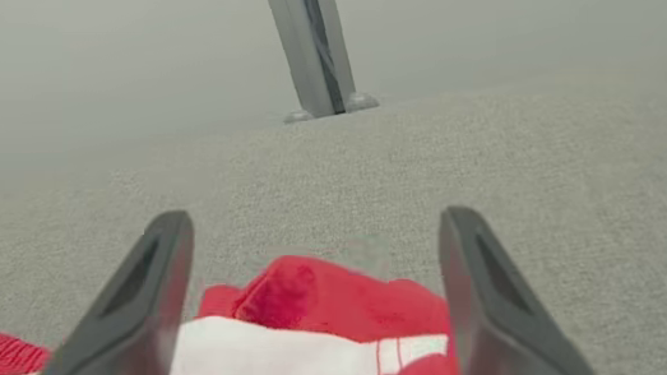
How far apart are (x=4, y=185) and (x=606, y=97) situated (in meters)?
0.406

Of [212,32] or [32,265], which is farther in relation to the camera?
[212,32]

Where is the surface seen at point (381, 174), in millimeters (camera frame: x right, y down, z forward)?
(25, -7, 336)

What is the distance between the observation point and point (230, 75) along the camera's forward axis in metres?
0.721

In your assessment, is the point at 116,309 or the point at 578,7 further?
the point at 578,7

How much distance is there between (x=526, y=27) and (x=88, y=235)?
0.519 meters

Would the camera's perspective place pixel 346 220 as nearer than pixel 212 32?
Yes

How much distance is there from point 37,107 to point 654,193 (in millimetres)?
696

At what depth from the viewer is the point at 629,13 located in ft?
2.186

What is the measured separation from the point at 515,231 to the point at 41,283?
23.1 centimetres

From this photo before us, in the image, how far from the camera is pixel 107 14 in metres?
0.683

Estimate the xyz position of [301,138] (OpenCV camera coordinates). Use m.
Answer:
(-0.021, -0.032, 0.404)

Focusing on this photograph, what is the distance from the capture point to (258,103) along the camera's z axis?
739mm

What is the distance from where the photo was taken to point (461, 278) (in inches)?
3.73

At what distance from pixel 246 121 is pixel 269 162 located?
38.4 centimetres

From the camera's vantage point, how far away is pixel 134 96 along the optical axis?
0.736 metres

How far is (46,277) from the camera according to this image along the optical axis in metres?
0.317

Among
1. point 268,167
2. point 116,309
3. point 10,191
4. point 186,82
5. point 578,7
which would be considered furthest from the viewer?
point 186,82

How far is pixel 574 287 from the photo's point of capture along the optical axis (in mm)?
238

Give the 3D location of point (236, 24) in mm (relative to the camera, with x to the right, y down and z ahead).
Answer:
(-108, -180, 687)

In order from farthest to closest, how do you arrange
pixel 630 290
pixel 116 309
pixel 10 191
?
pixel 10 191, pixel 630 290, pixel 116 309

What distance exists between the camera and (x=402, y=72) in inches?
28.41

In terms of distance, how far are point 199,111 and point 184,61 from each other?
0.212ft
